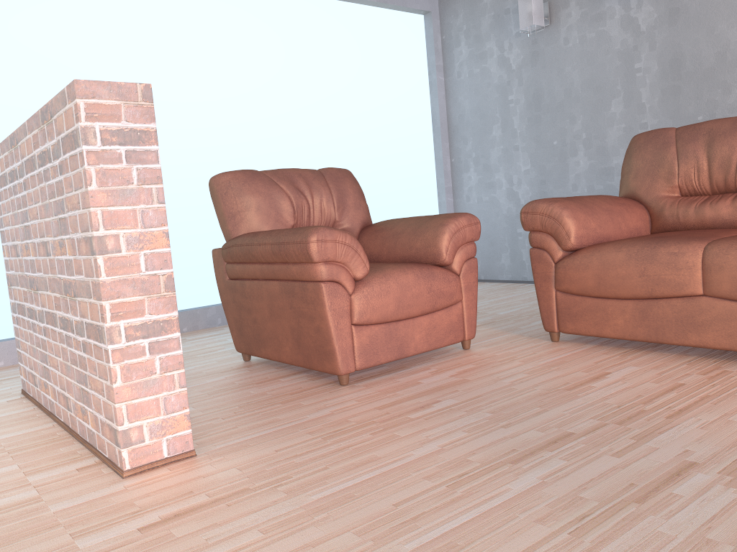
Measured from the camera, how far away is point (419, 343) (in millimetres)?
2683

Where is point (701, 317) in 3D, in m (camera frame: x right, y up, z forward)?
(1.23, -0.15, 2.36)

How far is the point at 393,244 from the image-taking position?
9.87 feet

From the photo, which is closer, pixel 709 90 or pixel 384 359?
pixel 384 359

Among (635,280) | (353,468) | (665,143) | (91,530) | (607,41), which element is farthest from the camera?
(607,41)

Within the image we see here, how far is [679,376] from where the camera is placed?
7.23 ft

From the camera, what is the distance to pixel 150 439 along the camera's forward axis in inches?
69.5

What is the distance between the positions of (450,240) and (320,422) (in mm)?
1095

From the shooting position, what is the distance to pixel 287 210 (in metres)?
3.01

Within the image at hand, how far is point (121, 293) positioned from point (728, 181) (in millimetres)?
2616

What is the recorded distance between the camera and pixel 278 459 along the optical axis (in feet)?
5.77

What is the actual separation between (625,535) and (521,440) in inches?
21.0

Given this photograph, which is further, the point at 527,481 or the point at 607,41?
the point at 607,41

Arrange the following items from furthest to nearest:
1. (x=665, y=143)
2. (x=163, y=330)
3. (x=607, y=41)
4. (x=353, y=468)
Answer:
(x=607, y=41), (x=665, y=143), (x=163, y=330), (x=353, y=468)

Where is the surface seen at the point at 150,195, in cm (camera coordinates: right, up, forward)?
(-60, 22, 175)

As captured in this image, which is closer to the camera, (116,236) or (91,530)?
(91,530)

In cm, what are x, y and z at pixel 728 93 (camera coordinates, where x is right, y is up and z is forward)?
(214, 108, 379)

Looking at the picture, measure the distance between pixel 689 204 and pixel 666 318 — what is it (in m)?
0.77

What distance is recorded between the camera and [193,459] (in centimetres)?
182

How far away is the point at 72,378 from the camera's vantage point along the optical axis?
6.74ft

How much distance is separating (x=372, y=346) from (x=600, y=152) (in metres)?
2.79

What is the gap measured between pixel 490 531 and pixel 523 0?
4.26 metres

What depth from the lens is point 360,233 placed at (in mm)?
3274
